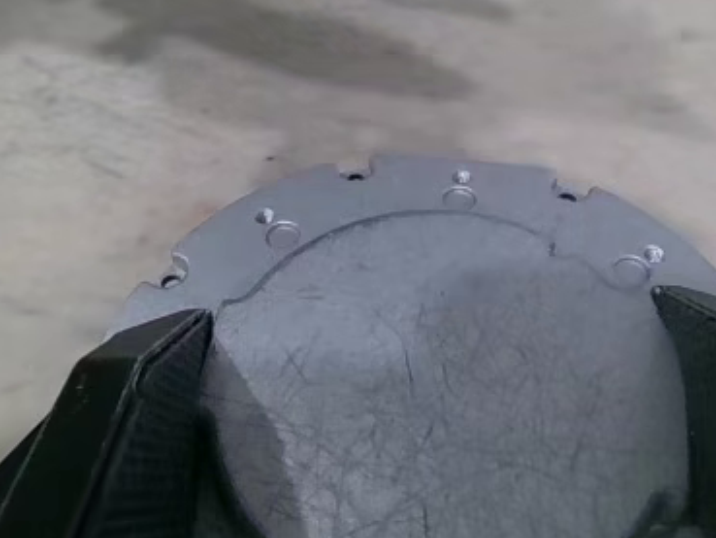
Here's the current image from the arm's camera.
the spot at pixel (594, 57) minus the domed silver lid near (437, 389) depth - 10.6 cm
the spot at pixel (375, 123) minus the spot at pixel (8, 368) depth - 4.9 cm
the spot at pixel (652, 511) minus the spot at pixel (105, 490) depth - 2.3 cm
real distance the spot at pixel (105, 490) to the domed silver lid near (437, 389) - 4.5 cm
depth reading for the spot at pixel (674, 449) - 9.2 cm
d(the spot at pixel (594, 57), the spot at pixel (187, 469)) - 16.2 cm
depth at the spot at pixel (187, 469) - 8.9 cm
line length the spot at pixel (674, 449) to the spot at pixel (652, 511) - 0.9 cm
